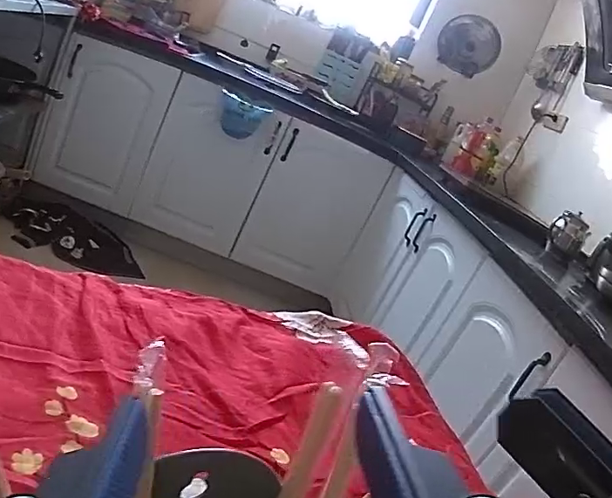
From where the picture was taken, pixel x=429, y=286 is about 137 centimetres away.
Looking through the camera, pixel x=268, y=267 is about 205 centimetres away.
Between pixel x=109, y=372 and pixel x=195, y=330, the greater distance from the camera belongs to pixel x=195, y=330.
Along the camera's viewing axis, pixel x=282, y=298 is 210 centimetres out.
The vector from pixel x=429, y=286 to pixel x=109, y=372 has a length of 107 centimetres.
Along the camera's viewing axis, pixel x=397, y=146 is 193 centimetres out.
